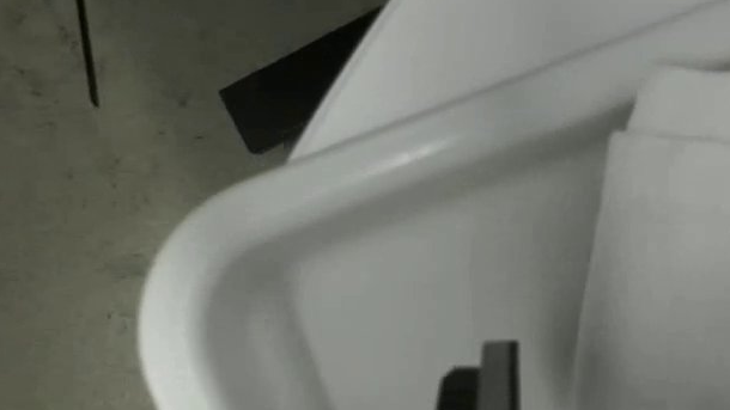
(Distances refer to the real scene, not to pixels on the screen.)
Question: Please give distance of the spot at [697, 200] from the spot at [628, 254].
Answer: around 1.8 cm

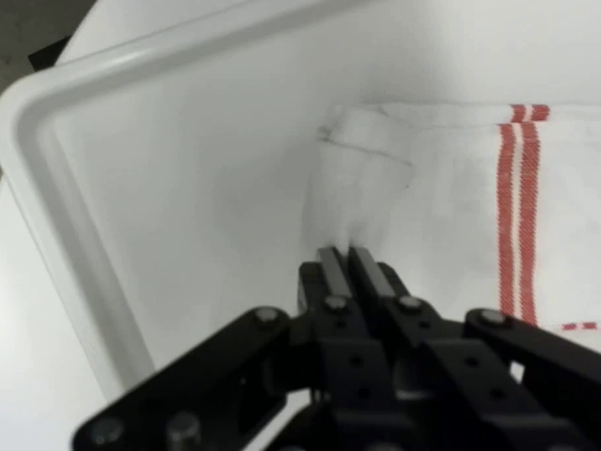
Question: Please give distance of the spot at [198, 381] from the spot at [166, 375].
Answer: around 0.7 cm

